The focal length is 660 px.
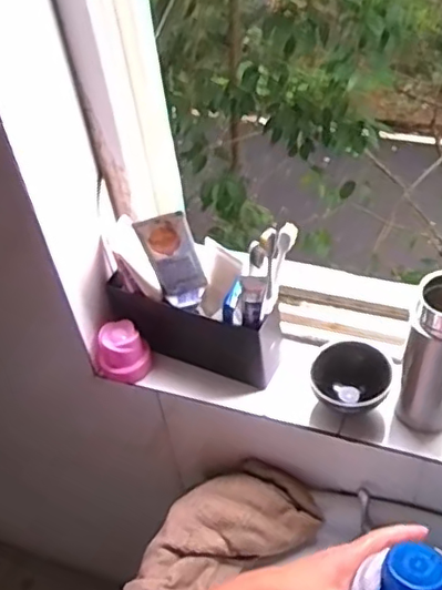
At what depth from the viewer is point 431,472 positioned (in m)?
0.710

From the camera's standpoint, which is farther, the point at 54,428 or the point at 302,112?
the point at 302,112

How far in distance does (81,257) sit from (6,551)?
3.062ft

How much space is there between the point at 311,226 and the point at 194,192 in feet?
1.657

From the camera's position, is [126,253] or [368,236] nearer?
[126,253]

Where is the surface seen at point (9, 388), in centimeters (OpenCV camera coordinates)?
(-52.2, 23.1, 162.9)

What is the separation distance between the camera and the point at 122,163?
0.704 m

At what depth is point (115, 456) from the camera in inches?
72.48

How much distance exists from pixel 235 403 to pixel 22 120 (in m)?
0.356

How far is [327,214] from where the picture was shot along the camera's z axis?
9.109 ft

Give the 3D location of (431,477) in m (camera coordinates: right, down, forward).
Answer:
(0.232, 0.200, 0.710)

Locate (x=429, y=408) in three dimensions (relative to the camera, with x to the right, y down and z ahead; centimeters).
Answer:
(21.2, 11.5, 66.1)

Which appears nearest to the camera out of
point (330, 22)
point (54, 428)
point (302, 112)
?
point (54, 428)

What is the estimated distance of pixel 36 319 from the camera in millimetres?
1609

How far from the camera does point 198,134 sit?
267.8 centimetres

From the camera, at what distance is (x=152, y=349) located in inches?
30.30

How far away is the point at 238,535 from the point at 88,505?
121.9 cm

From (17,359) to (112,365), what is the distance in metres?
0.949

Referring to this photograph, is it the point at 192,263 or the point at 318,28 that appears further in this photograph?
the point at 318,28

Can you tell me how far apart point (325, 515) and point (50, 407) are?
1.121m

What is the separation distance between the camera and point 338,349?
70.5 cm

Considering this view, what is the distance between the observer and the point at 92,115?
67.4cm

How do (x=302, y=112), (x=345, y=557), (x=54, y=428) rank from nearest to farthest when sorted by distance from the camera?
(x=345, y=557) < (x=54, y=428) < (x=302, y=112)
